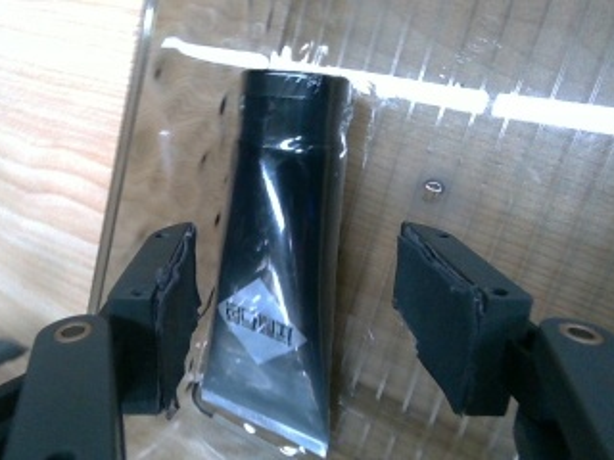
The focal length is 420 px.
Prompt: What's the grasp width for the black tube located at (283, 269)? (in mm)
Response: 40

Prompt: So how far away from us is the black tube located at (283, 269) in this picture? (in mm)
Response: 147

